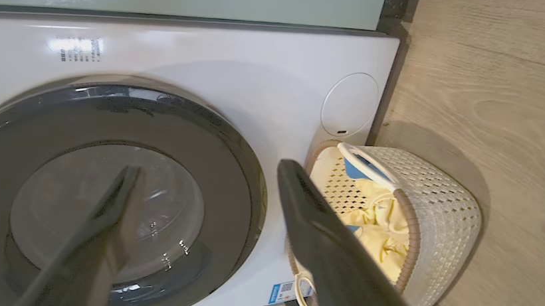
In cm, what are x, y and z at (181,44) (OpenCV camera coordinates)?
(-11.6, -14.0, 39.6)

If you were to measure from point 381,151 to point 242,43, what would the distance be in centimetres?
25.8

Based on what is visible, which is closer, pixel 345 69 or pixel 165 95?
pixel 165 95

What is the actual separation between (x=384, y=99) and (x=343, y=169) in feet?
0.47

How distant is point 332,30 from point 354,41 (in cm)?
4.1

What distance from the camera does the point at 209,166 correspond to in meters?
0.47

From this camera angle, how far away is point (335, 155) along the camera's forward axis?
0.57 metres

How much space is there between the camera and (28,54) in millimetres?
324

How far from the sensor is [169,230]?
1.876 ft

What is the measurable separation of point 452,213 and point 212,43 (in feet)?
1.19

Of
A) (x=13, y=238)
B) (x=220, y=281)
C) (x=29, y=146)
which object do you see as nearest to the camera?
(x=29, y=146)

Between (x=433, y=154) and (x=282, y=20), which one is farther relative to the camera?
(x=433, y=154)

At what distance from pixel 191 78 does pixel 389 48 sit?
32.4 centimetres

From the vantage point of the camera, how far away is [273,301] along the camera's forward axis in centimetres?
76.2

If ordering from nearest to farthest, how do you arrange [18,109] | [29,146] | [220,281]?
[18,109] < [29,146] < [220,281]

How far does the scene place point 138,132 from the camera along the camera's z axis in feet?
1.32

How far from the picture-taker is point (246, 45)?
0.44 metres

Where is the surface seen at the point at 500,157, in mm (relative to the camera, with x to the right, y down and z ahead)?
(283, 5, 456)

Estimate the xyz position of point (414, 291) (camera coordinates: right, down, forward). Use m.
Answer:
(0.171, 0.170, 0.443)

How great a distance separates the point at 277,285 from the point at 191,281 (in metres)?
0.22

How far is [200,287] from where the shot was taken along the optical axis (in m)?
0.59

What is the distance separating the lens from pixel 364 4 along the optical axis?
48.5cm

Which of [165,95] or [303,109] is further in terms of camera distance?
[303,109]
